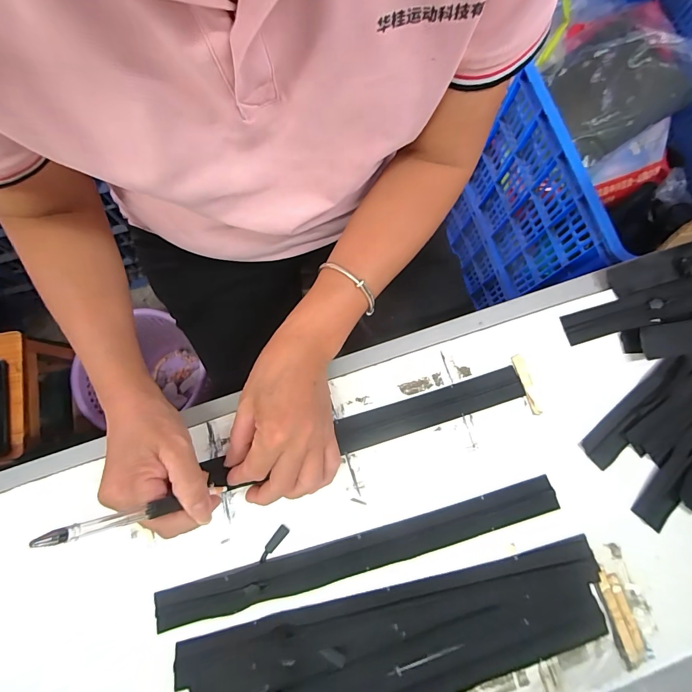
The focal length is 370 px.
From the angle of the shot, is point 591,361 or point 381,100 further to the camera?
point 591,361

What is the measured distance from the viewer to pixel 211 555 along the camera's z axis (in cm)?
31.4

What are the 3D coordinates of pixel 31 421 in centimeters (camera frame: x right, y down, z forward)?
(-55.6, 13.4, 64.6)

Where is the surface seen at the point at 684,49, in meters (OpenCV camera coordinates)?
(0.625, -0.547, 0.673)

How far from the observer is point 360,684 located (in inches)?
11.53

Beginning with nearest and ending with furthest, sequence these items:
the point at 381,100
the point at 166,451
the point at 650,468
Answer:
the point at 381,100, the point at 166,451, the point at 650,468

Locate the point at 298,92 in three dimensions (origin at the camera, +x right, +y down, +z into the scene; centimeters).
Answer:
(-3.1, -16.2, 23.4)

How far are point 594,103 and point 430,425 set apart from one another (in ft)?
2.445

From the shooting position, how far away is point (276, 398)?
279mm

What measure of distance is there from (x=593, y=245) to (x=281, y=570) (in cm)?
61.5

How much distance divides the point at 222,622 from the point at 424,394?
0.843 ft

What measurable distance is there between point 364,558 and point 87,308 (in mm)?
321

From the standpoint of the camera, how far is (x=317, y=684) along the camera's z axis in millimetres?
288

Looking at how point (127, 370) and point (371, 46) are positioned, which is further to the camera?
point (127, 370)

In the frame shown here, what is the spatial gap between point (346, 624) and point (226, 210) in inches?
14.15

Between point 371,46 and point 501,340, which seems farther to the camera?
point 501,340

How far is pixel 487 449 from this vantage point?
335 millimetres

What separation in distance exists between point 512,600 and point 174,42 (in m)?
0.450

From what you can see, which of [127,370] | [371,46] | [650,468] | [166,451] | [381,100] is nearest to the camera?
[371,46]

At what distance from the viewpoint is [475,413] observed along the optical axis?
0.341 meters

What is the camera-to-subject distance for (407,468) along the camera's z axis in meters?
0.331

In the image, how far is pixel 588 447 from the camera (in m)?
0.337

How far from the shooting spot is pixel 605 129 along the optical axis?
0.678 metres
